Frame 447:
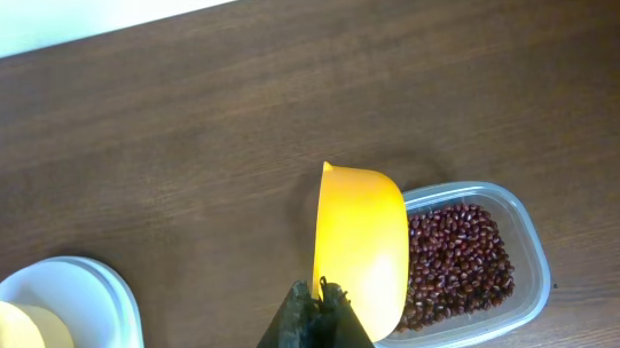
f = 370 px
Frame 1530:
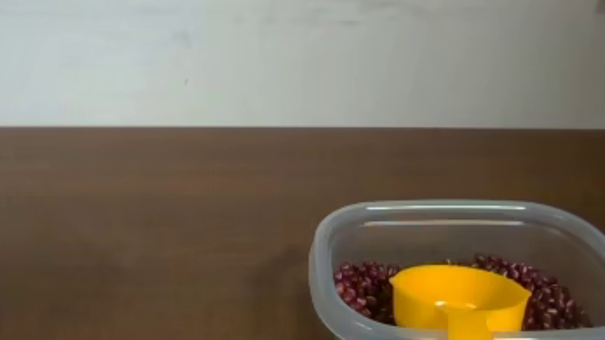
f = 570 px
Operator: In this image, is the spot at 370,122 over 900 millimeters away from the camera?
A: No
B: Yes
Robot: A
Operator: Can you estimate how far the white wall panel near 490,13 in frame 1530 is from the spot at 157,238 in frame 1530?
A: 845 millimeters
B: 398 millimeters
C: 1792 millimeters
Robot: B
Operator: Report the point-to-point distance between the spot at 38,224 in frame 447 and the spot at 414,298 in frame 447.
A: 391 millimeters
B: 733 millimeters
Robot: A
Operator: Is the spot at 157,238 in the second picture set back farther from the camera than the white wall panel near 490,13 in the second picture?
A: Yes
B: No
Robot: B
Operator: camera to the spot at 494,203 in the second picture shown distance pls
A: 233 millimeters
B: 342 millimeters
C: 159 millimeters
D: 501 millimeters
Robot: B
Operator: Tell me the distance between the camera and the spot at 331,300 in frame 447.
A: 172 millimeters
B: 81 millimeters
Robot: B
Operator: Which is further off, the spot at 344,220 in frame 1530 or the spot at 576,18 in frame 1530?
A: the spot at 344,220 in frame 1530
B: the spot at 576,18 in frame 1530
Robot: B
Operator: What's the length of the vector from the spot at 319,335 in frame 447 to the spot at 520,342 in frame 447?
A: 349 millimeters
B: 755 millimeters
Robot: A
